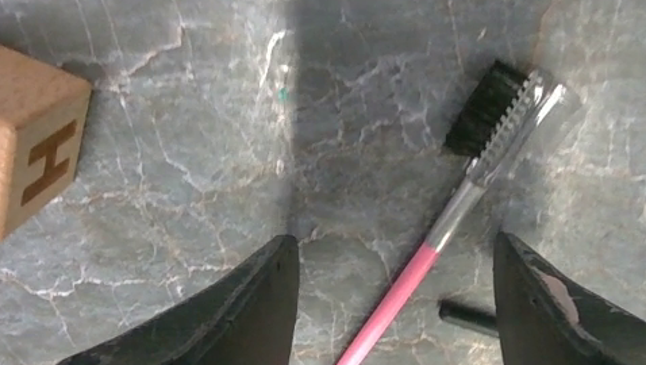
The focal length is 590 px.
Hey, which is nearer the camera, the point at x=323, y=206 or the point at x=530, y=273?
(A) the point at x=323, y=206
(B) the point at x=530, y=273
B
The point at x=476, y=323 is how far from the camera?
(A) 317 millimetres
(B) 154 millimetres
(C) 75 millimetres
B
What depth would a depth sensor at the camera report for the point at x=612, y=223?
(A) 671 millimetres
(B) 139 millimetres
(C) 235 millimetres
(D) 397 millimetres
B
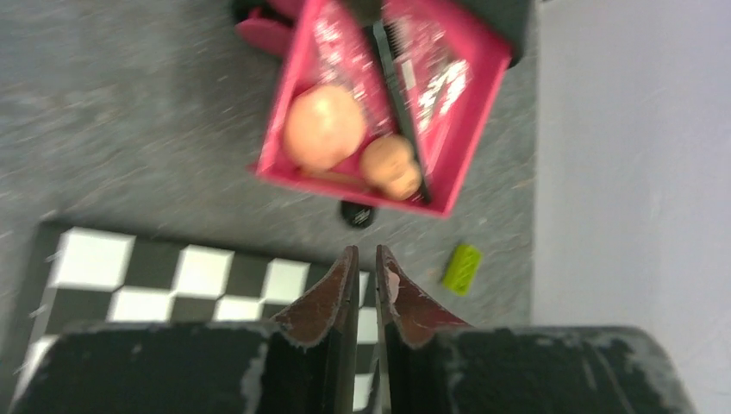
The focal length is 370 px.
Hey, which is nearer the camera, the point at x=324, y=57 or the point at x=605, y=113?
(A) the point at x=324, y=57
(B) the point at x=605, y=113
A
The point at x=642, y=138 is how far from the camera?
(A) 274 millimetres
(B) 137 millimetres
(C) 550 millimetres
C
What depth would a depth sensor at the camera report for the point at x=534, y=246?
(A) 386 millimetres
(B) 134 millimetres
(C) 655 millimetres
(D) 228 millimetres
C
